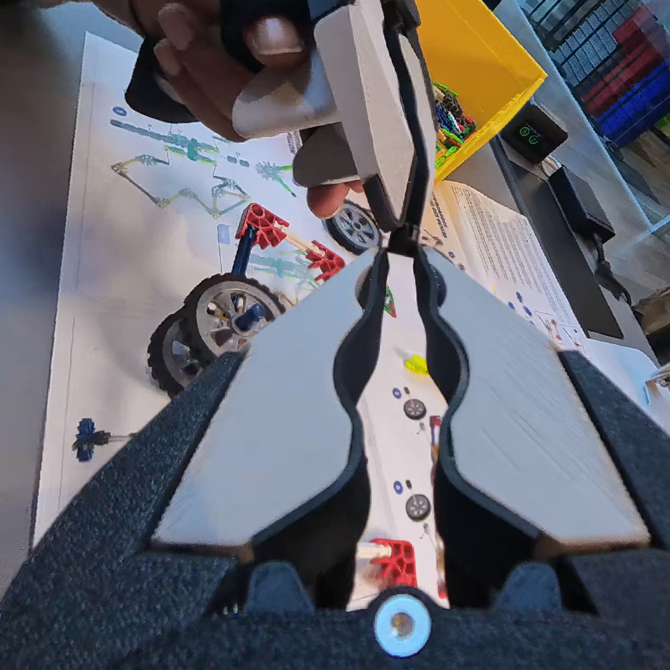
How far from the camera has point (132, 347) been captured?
0.229 meters

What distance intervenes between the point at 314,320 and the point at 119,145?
0.226 meters

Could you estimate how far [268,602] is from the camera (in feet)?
0.198

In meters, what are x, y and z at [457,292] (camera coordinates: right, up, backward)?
(0.029, 0.010, -0.109)

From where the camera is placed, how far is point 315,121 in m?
0.158

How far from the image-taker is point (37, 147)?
253mm

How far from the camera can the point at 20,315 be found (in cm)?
21.3

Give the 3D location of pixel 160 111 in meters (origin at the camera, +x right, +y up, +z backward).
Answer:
(-0.078, 0.105, -0.240)

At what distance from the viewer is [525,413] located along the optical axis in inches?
3.11

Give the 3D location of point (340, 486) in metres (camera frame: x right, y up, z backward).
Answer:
(0.002, -0.021, -0.072)

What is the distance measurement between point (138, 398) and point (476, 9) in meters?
0.541

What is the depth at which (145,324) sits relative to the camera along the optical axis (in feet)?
0.779

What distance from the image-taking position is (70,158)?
26.0 centimetres

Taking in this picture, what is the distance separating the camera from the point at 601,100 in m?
4.403
